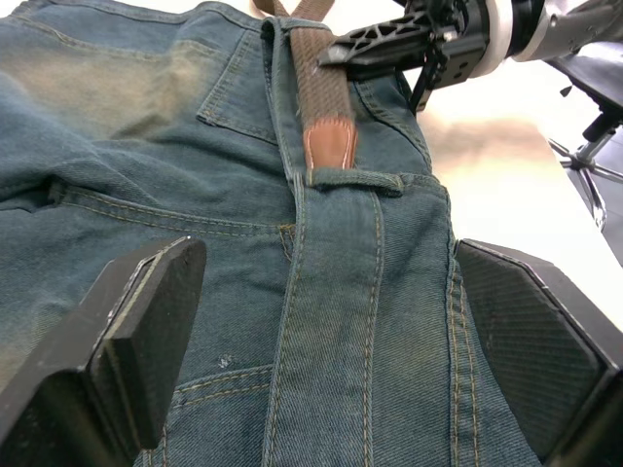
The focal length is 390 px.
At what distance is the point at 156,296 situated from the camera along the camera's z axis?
0.064m

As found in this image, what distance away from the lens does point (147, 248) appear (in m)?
0.078

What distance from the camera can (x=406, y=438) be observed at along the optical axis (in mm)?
140

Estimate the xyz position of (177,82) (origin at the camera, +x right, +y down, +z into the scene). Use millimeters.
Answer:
(-88, -99, 251)

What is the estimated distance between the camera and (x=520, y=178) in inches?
11.27

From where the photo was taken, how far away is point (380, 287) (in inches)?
6.85

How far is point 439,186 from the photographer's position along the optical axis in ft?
0.716

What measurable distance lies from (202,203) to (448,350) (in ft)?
0.436

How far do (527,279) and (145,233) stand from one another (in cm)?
16.0

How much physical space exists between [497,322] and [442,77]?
0.209m

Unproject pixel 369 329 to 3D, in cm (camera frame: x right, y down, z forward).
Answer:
(2.5, 4.1, 16.3)

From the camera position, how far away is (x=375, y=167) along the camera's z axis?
0.754 feet

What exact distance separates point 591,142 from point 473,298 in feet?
4.356

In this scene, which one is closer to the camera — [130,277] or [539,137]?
[130,277]

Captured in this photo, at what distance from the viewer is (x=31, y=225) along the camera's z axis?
169mm

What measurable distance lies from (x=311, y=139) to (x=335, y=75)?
0.051 metres

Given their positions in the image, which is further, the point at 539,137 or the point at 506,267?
the point at 539,137

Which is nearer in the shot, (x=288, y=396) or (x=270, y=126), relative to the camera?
(x=288, y=396)

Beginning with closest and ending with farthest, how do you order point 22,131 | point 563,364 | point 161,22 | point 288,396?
point 563,364 < point 288,396 < point 22,131 < point 161,22

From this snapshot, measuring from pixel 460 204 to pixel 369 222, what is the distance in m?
0.106

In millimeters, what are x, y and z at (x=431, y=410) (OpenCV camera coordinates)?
(46, 68, 147)

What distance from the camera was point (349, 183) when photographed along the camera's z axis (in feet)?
0.651

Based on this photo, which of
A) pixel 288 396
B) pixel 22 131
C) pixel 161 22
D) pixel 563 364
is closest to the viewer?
pixel 563 364
